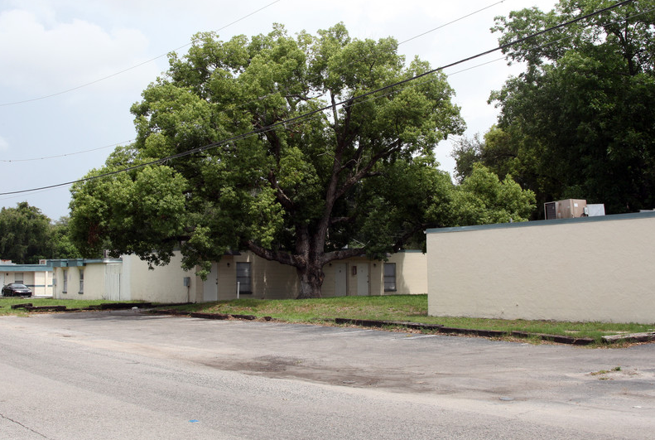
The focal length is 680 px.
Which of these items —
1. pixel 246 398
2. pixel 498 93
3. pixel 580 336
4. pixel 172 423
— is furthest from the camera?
pixel 498 93

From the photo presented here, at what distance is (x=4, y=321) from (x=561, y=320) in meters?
21.7

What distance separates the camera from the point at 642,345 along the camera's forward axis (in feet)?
49.2

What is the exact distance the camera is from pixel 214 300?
1413 inches

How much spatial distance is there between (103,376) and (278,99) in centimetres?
2070

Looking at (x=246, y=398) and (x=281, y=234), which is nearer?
(x=246, y=398)

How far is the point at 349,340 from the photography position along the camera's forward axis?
17.8 m

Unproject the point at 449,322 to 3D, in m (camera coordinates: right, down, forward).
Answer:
(3.58, 3.02, 20.27)

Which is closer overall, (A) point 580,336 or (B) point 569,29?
(A) point 580,336

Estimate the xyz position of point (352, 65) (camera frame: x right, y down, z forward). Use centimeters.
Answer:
(111, -698, 3051)

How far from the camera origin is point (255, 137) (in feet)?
97.9

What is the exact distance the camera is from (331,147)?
116ft

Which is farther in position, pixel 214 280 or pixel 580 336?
pixel 214 280

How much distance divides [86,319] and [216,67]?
14933 mm

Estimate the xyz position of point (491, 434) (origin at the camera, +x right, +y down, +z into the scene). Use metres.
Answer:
(1.69, 2.22, 7.17)

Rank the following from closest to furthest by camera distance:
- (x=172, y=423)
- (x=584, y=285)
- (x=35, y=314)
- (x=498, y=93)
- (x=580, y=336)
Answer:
(x=172, y=423) → (x=580, y=336) → (x=584, y=285) → (x=35, y=314) → (x=498, y=93)

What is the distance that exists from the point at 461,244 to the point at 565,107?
13.4 meters

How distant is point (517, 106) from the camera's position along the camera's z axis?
1408 inches

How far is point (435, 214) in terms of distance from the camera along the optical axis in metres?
35.0

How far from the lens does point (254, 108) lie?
30.7 metres

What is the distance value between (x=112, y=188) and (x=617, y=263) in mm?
19330

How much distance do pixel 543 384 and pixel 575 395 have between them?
3.36 ft

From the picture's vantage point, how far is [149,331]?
2158cm
